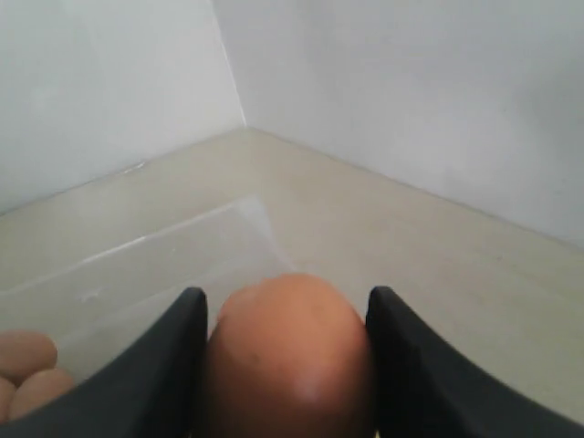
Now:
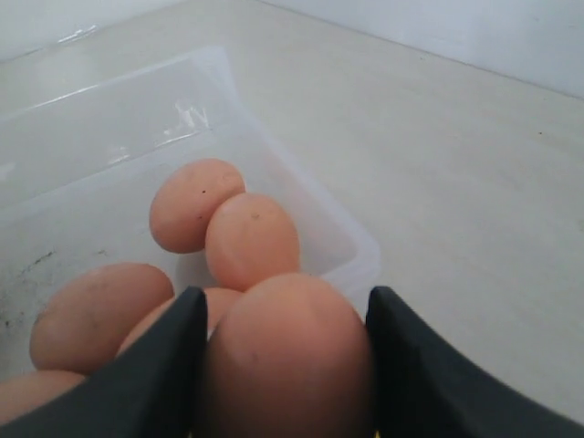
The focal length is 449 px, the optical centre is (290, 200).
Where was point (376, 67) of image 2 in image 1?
[373, 200]
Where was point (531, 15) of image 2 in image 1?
[482, 168]
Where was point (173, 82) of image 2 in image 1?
[223, 225]
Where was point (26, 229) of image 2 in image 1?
[115, 342]
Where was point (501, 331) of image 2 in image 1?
hidden
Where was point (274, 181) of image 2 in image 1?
hidden
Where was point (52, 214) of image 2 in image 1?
[133, 330]
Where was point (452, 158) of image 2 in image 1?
[431, 278]
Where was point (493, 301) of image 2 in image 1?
hidden
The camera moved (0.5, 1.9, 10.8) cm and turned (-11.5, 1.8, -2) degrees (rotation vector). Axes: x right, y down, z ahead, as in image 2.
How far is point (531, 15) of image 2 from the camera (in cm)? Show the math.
In image 1: (482, 168)
Lens distortion: small
Without the rotation = (482, 168) rotated by (11.5, -1.8, 2) degrees = (474, 83)
Disparity in y = 83 − 15 = 68 px
Pixels from centre = 83 − 200 = -117 px
Depth = (focal length × move down − pixels from centre × move ahead) / disparity = (449 × 1.9 − (-117) × 10.8) / 68 = (853.1 − (-1263.6)) / 68 = 2116.7 / 68 = 31.1 cm
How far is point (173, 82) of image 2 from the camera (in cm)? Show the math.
In image 1: (223, 225)
Lens distortion: small
Without the rotation = (223, 225) rotated by (11.5, -1.8, 2) degrees = (208, 132)
Disparity in y = 132 − 82 = 50 px
Pixels from centre = 132 − 200 = -68 px
Depth = (focal length × move down − pixels from centre × move ahead) / disparity = (449 × 1.9 − (-68) × 10.8) / 50 = (853.1 − (-734.4)) / 50 = 1587.5 / 50 = 31.8 cm
